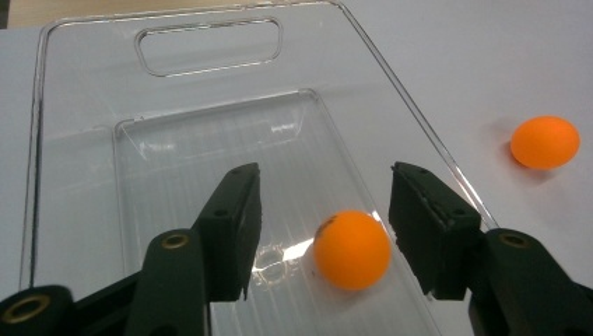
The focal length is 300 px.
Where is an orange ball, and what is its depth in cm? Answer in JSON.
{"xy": [351, 244], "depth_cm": 15.2}
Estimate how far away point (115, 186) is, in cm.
18.9
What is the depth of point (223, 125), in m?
0.222
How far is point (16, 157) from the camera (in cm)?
19.0
